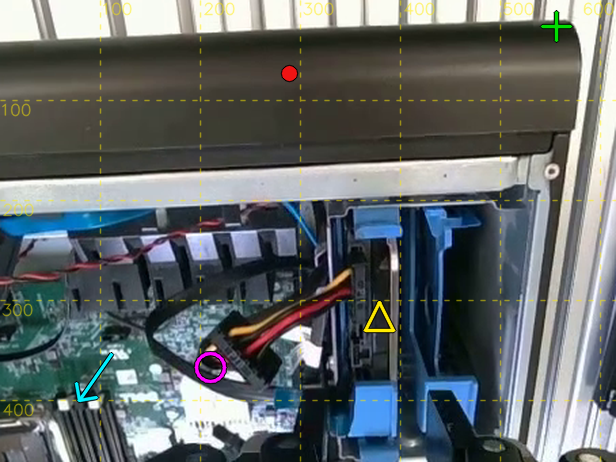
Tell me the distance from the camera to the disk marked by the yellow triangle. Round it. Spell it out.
eight inches
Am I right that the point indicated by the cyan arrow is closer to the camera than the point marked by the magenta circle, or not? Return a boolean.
false
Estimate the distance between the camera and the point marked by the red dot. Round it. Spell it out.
six inches
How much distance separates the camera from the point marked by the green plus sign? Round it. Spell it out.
six inches
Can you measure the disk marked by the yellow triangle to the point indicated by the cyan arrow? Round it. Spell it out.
ten inches
